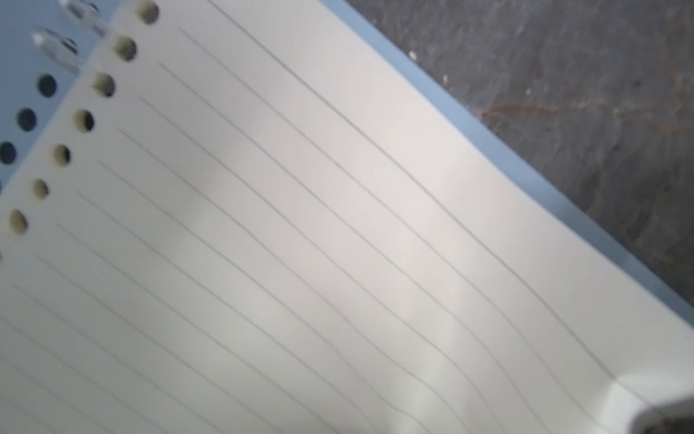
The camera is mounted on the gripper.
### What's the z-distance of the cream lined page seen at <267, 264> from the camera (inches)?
Close to 3.6 inches.

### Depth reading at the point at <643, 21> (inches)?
Roughly 3.5 inches.

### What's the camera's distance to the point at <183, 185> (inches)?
The depth is 3.7 inches.

